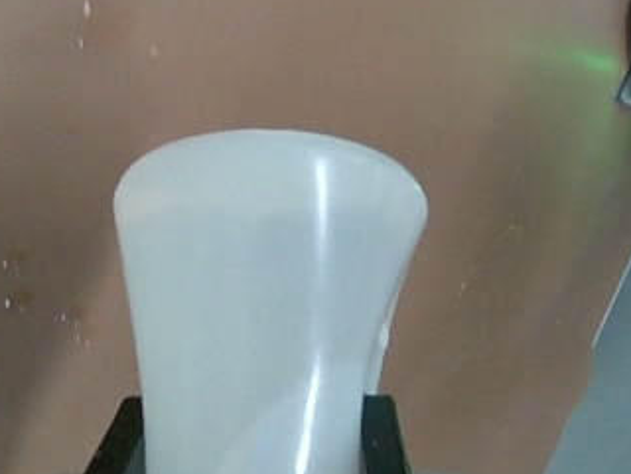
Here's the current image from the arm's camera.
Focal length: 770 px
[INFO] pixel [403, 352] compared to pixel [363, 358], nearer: Pixel [363, 358]
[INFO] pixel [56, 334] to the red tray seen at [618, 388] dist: No red tray in view
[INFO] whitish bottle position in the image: [267, 328]
